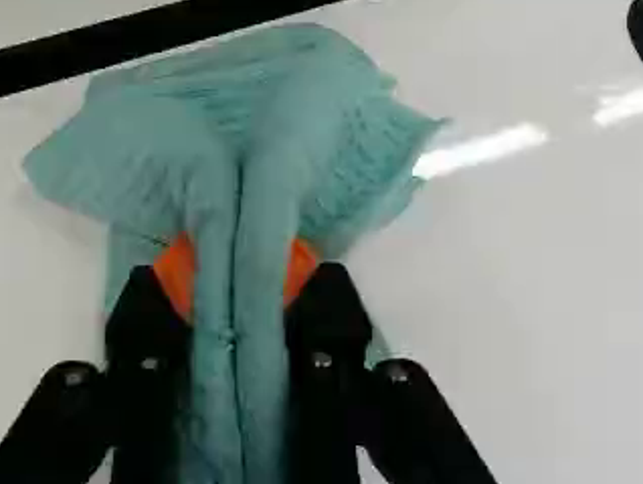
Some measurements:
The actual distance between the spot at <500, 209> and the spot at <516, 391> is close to 3.0 in.
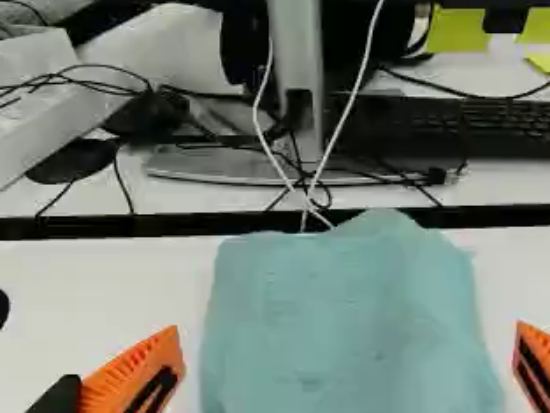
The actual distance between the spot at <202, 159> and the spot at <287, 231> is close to 5.1 in.
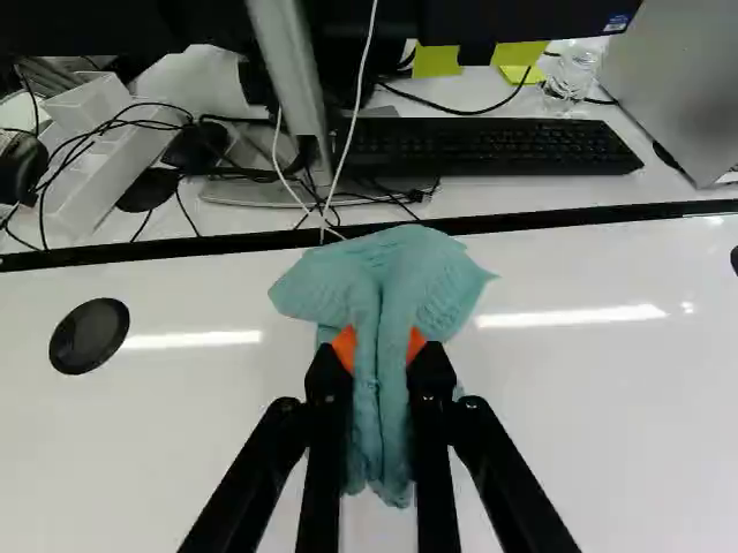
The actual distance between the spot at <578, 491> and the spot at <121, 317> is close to 19.5 in.
